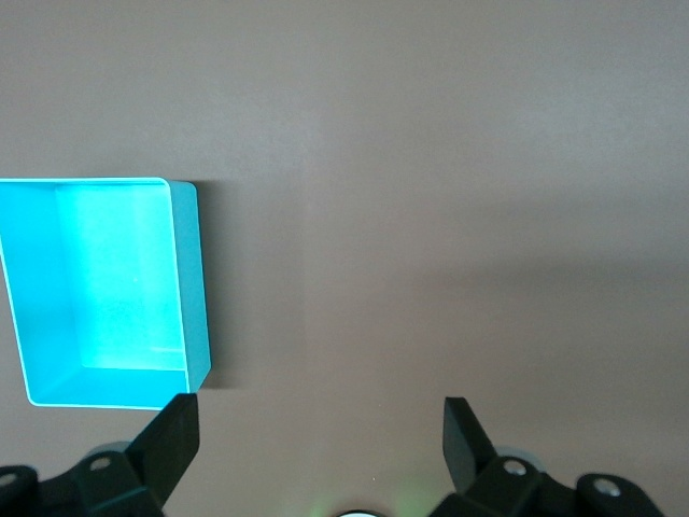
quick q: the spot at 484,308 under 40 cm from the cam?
No.

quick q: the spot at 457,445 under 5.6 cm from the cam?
No.

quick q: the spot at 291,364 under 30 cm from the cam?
No.

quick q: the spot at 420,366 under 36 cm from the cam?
No.

